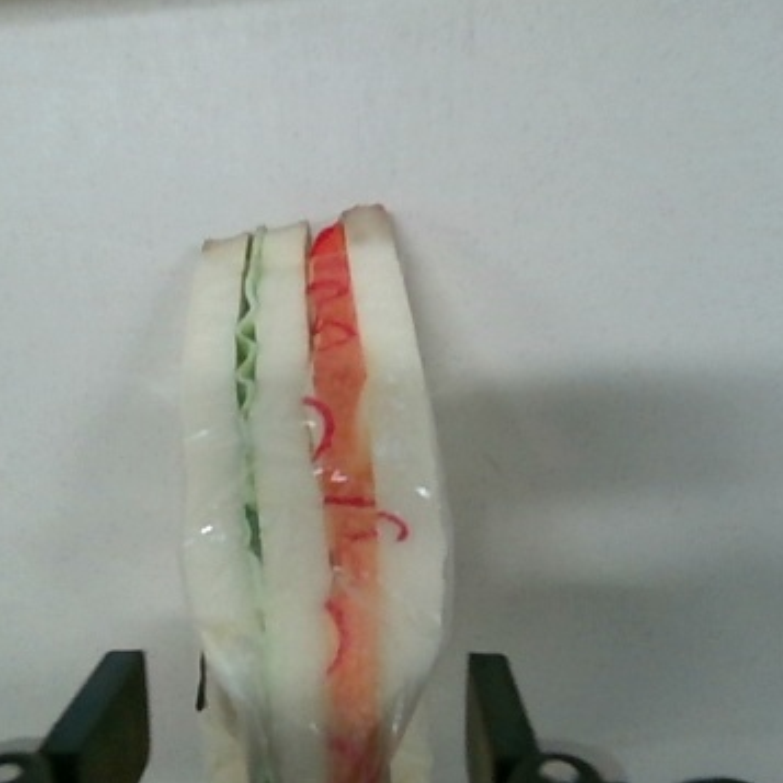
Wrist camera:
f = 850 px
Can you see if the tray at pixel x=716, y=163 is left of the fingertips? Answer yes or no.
No

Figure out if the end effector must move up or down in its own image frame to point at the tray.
up

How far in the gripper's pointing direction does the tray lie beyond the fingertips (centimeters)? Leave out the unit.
5.9

